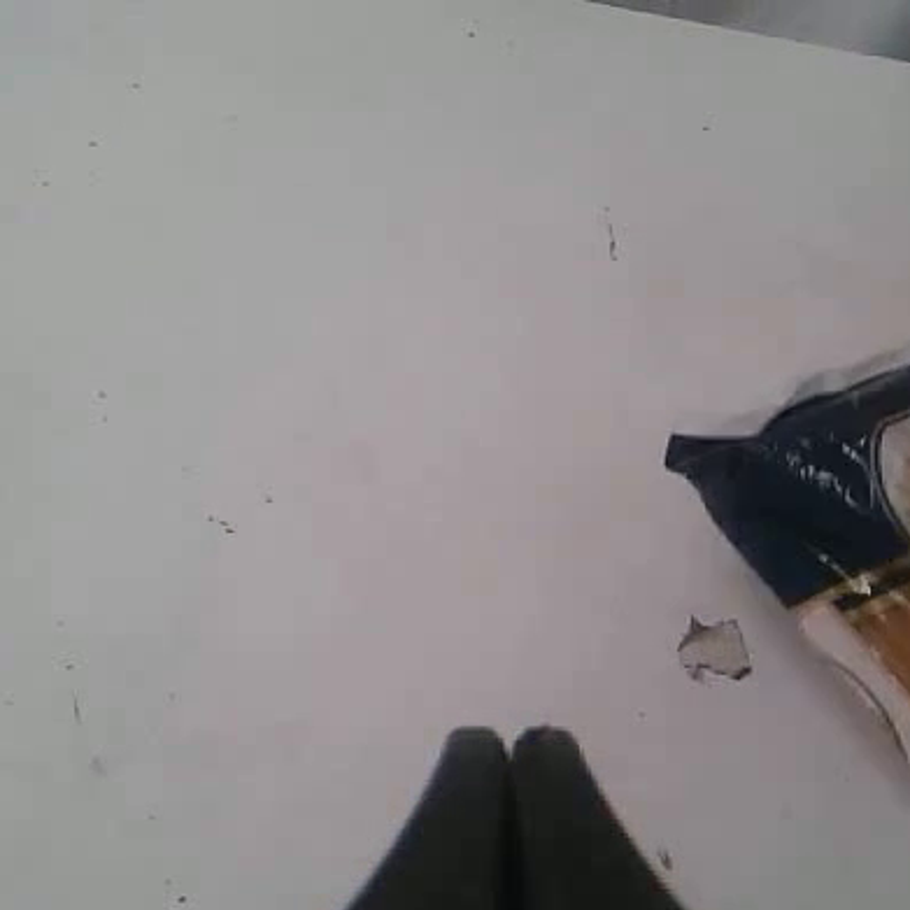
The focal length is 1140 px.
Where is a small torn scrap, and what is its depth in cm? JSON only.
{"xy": [713, 650], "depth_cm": 31.8}
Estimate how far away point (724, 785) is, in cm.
28.5
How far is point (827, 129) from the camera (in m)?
0.587
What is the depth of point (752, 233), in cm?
49.4
